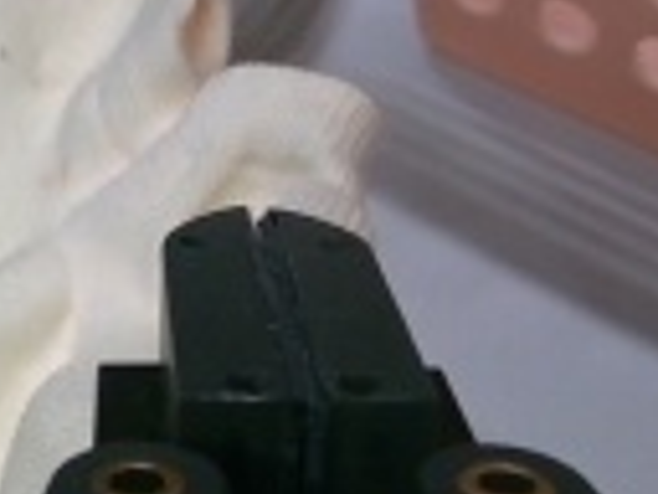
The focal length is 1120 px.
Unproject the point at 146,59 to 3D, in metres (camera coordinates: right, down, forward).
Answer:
(-0.027, -0.027, 0.159)

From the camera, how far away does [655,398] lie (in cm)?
15.7

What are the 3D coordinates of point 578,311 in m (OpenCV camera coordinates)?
(0.034, 0.009, 0.165)

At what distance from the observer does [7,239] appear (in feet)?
0.494

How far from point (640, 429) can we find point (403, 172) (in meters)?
0.053

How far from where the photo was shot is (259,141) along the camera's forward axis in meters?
0.140

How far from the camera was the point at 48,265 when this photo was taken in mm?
139

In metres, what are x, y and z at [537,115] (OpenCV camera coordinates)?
(0.032, -0.021, 0.185)

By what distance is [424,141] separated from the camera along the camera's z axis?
0.605ft

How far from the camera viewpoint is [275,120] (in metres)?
0.141

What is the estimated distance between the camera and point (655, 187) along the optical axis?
17.6cm

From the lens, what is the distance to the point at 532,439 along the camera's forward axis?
0.509ft

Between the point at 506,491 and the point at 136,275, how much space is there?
72 mm

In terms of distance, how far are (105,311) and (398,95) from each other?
7.6cm

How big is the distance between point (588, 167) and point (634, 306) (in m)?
0.025

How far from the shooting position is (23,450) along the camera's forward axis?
12.5cm
